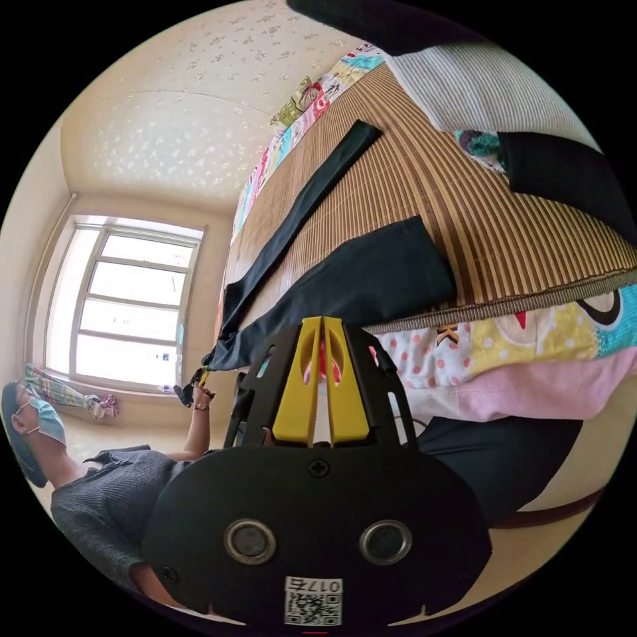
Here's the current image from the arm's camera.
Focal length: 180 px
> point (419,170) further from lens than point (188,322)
No
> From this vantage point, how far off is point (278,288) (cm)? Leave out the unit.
42.9
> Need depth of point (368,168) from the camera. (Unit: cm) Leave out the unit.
23.2
